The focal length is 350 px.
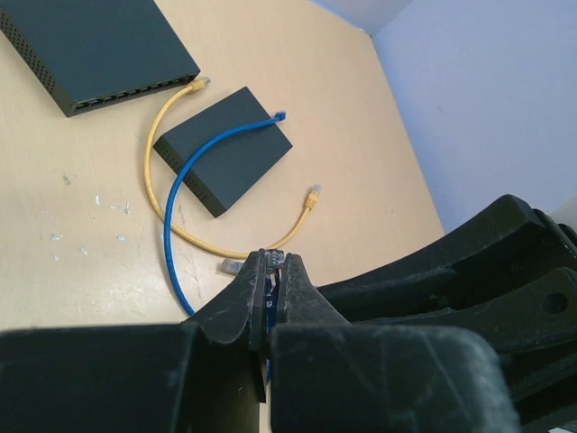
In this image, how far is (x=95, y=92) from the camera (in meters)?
0.310

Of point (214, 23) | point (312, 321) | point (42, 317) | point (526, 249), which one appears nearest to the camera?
point (312, 321)

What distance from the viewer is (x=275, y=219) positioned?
0.441 metres

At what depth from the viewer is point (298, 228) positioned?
46.3 centimetres

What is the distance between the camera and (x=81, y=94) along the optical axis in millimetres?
301

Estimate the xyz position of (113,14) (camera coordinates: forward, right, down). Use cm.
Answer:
(35.1, -17.9, -20.8)

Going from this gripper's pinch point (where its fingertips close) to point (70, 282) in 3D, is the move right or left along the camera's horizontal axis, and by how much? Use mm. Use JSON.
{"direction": "left", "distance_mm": 165}

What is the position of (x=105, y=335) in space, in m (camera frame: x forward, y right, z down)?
(0.034, -0.018, 0.011)

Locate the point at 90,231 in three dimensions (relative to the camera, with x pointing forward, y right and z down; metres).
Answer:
(0.292, -0.167, 0.008)

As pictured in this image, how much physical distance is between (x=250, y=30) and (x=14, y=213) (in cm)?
42.8

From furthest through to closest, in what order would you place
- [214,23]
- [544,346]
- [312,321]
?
[214,23]
[544,346]
[312,321]

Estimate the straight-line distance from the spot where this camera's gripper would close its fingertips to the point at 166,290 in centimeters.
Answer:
20.5

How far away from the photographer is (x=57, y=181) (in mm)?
287

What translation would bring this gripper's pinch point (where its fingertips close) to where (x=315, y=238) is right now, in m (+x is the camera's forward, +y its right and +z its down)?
(0.329, 0.040, 0.007)

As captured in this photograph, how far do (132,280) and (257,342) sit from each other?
25.1 centimetres

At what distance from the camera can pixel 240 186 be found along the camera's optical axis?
1.269 feet

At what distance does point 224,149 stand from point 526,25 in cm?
65.3

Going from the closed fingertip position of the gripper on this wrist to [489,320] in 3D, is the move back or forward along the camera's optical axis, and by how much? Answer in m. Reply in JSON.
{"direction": "back", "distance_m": 0.031}

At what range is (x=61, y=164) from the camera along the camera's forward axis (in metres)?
0.294

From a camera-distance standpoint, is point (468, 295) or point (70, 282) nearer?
point (468, 295)

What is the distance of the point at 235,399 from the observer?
2.44 inches

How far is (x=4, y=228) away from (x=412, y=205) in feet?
2.100

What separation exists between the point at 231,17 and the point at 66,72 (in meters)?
0.302

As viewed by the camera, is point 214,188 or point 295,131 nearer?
point 214,188

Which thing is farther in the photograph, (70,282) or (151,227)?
(151,227)

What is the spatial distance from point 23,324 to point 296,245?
28.5cm

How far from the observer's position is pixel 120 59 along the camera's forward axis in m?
0.338
